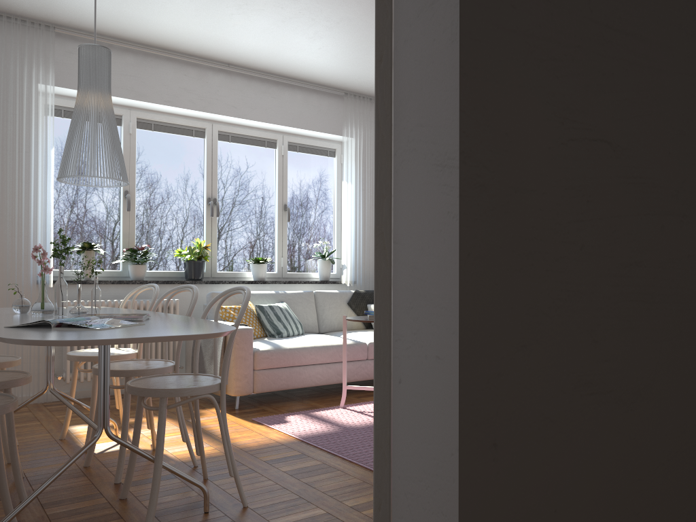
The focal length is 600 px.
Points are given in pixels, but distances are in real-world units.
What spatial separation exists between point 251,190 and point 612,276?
214 inches

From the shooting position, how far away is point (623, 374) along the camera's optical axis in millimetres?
756

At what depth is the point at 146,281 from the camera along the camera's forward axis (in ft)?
16.6

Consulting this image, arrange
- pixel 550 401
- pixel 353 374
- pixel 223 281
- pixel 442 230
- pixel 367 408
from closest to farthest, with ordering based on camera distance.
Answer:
pixel 442 230 < pixel 550 401 < pixel 367 408 < pixel 353 374 < pixel 223 281

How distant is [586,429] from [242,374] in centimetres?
384

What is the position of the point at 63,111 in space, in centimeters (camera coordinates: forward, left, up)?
(495, 234, 132)

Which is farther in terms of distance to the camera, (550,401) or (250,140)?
(250,140)

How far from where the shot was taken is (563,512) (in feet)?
2.23

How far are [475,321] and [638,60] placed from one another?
45cm

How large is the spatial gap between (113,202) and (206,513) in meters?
3.48

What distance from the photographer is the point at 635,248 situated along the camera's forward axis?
30.5 inches

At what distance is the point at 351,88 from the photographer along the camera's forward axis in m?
6.18

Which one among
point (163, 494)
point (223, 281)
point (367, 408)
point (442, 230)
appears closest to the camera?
point (442, 230)

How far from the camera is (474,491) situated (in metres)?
0.60

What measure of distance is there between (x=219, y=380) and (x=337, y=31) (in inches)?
127

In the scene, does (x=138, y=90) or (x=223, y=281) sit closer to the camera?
(x=138, y=90)

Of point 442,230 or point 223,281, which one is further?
point 223,281

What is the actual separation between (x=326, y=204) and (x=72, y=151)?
13.3 feet

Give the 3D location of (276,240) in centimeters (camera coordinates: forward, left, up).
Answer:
(609, 72, 32)

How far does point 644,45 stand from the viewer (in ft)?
2.59

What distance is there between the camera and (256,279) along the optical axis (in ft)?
18.9

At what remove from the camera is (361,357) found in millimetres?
4987

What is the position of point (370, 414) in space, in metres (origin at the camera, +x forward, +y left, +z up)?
(4.19, -0.16, -1.00)
